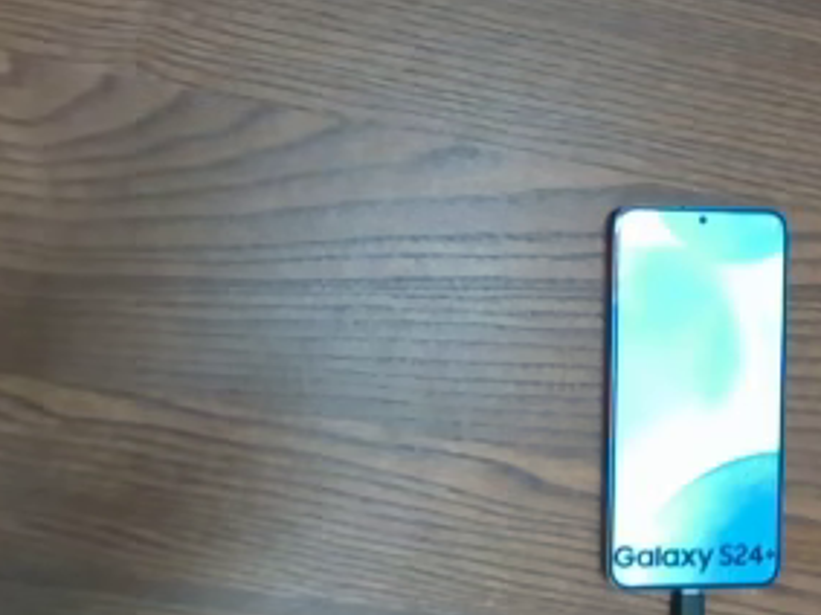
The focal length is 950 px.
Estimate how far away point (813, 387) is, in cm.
40.3
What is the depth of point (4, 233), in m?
0.363
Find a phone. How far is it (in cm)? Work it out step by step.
Pixel: (700, 256)
Endpoints: (691, 588), (699, 208)
Apparent size = √((699 - 691)² + (588 - 208)²) = 380 px
Real size ≈ 15.7 cm
Distance from the camera = focal length · real size / apparent size = 950 · 15.7 / 380 = 39.2 cm
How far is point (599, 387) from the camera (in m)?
0.392
